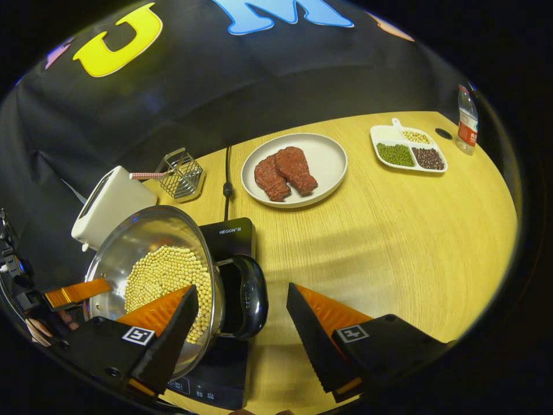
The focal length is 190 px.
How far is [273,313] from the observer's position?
0.692 feet

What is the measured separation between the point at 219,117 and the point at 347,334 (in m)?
0.541

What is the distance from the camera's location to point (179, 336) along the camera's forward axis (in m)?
0.074

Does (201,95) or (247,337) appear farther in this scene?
(201,95)

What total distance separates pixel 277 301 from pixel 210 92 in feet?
1.737

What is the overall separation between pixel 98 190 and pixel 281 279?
1.595ft

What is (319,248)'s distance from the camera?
0.843ft

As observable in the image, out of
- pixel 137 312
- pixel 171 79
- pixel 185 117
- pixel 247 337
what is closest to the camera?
pixel 137 312

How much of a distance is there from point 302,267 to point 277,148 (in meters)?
0.296

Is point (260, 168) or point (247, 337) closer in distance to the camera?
point (247, 337)

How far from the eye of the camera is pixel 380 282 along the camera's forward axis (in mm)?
198

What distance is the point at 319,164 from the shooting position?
0.354 metres

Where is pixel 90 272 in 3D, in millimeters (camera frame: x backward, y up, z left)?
(-173, -129, 309)

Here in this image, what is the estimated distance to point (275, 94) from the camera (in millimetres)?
399

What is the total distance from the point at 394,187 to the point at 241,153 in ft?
1.235

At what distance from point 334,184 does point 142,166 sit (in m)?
0.601

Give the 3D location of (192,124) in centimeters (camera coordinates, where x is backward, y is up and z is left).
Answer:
(-43.7, 27.3, 22.5)

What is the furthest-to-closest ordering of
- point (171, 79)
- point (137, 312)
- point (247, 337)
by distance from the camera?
1. point (171, 79)
2. point (247, 337)
3. point (137, 312)

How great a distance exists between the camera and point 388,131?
0.339 m

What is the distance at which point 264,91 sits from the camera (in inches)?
15.33

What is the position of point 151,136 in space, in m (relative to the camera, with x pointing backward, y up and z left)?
(-0.437, 0.257, 0.374)

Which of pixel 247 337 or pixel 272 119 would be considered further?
pixel 272 119

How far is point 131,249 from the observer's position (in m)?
0.228
